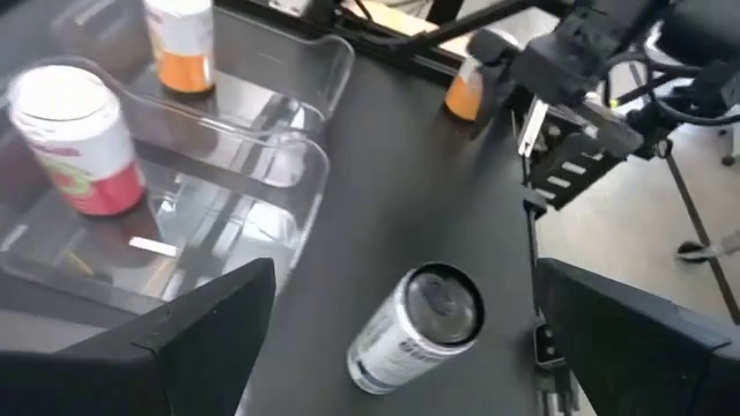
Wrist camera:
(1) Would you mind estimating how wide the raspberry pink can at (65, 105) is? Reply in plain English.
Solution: To fit around the raspberry pink can at (65, 105), the fingers should spread 2.8 inches.
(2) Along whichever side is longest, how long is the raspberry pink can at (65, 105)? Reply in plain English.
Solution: The estimated length of the raspberry pink can at (65, 105) is 5.3 inches.
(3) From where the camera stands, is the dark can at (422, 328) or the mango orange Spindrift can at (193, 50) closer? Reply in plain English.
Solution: Between the dark can at (422, 328) and the mango orange Spindrift can at (193, 50), the one that comes first in depth is the dark can.
